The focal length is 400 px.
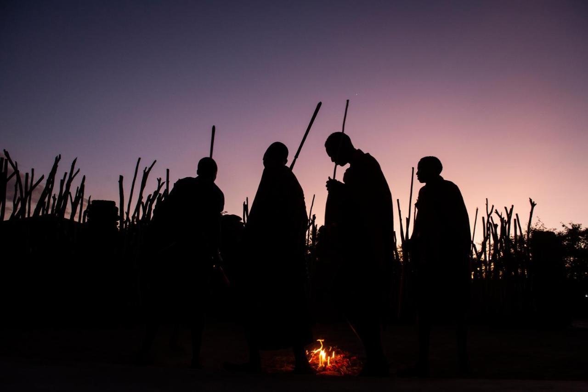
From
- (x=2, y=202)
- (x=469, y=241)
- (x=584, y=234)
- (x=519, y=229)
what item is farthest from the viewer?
(x=584, y=234)

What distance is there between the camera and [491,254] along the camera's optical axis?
677cm

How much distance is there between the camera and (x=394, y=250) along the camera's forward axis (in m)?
6.27

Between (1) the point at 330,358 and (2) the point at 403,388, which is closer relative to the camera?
(2) the point at 403,388

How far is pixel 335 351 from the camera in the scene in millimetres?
3740

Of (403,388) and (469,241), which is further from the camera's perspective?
(469,241)

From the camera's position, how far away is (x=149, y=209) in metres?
5.82

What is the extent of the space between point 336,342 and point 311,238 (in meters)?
2.72

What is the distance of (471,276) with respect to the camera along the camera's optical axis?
2.78 metres

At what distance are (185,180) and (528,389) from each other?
2598 mm

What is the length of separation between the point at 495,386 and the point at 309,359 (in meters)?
2.02

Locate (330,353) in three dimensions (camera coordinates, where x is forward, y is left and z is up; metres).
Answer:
(3.57, -0.33, -1.40)

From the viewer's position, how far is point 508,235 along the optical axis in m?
6.46

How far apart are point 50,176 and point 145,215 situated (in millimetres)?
1286

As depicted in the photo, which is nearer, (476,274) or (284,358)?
(284,358)

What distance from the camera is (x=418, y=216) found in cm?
295

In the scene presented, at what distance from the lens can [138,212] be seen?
18.7 ft

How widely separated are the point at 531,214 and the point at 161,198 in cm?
573

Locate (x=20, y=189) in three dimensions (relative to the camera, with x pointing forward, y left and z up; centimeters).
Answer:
(527, 358, 9)

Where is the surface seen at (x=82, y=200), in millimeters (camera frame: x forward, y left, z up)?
(5676, 2981, -68)

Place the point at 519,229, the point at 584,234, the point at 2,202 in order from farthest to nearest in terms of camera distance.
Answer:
the point at 584,234 > the point at 519,229 > the point at 2,202

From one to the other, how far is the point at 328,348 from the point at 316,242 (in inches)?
129

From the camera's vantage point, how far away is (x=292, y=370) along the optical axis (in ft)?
9.41
